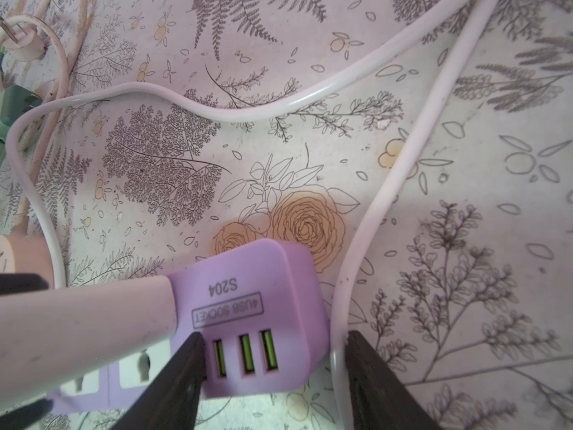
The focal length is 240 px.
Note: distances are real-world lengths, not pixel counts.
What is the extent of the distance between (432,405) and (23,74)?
509 mm

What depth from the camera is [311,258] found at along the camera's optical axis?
111 millimetres

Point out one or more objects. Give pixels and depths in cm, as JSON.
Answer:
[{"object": "white plug", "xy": [48, 327], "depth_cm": 6.5}]

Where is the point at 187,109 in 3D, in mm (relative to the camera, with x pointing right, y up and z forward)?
(-68, 68, 162)

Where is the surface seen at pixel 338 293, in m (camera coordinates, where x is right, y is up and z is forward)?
(0.022, -0.031, 0.104)

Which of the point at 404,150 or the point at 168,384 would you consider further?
the point at 404,150

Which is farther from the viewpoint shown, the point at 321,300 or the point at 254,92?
the point at 254,92

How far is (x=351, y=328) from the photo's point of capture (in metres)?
0.104

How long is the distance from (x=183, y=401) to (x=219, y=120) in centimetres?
13.3

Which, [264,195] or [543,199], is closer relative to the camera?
[543,199]

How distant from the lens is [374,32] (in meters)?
0.119

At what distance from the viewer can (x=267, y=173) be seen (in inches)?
5.17

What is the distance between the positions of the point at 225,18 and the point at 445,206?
0.176 metres

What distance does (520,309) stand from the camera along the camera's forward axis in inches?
3.36

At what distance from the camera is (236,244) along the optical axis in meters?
0.133

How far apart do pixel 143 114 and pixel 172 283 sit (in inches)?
5.57

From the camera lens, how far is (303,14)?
137mm

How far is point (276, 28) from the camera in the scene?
14.4 centimetres
